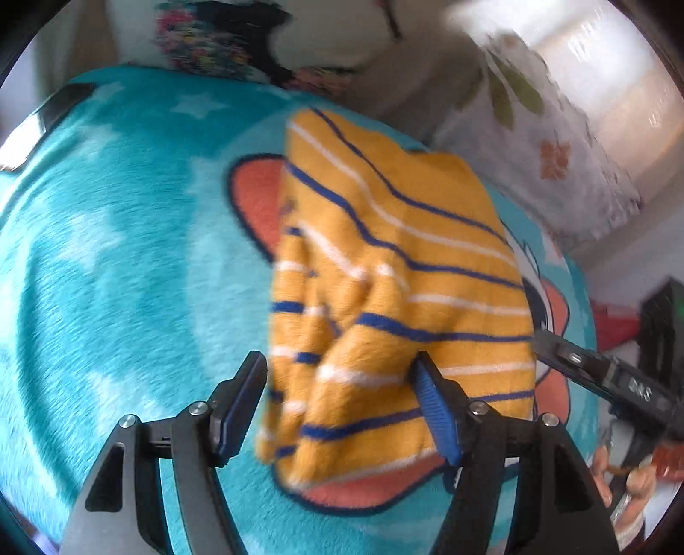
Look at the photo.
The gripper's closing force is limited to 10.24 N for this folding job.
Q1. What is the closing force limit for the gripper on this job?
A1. The gripper's closing force is limited to 10.24 N.

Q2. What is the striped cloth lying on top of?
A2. The striped cloth is lying on a teal blanket with a cartoon print.

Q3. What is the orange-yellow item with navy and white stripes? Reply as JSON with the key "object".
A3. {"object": "folded garment"}

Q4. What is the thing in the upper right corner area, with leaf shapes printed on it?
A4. A pale, floral-patterned fabric item

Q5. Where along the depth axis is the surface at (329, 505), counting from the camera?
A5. 4.7 in from the camera.

